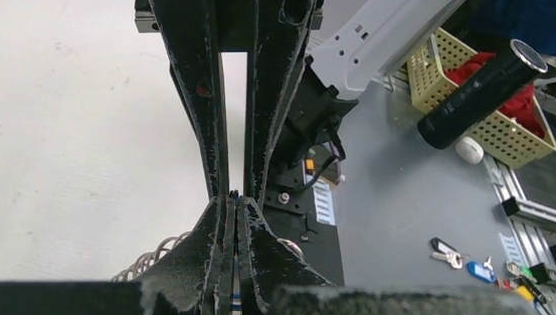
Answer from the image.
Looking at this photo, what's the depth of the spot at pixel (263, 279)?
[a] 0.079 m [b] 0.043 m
[a]
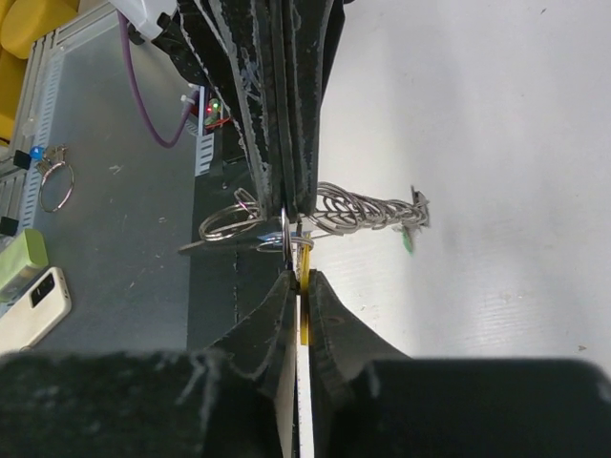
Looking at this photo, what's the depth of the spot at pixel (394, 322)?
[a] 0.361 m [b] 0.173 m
[a]
